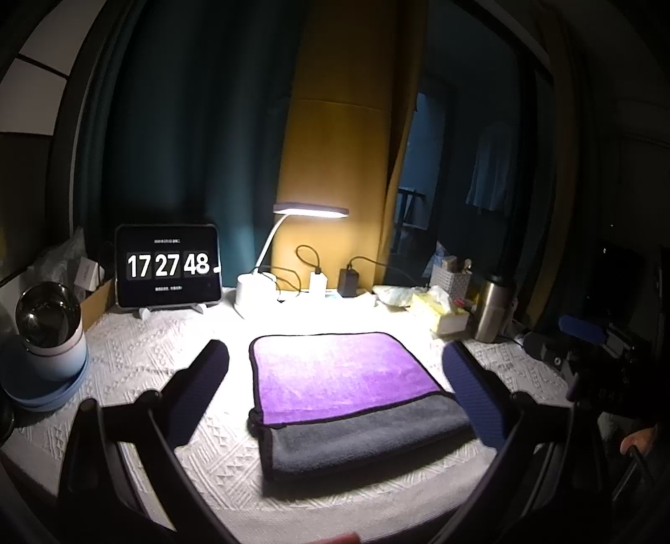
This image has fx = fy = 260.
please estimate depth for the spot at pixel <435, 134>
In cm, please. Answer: The spot at pixel <435, 134> sits about 217.2 cm away.
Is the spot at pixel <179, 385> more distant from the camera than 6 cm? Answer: yes
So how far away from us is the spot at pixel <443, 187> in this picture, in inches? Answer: Roughly 87.0 in from the viewpoint.
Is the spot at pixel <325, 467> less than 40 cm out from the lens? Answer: yes
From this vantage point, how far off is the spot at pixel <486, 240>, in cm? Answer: Roughly 175.8 cm.
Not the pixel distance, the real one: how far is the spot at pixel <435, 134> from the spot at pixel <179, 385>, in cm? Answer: Best guess: 274.1 cm.
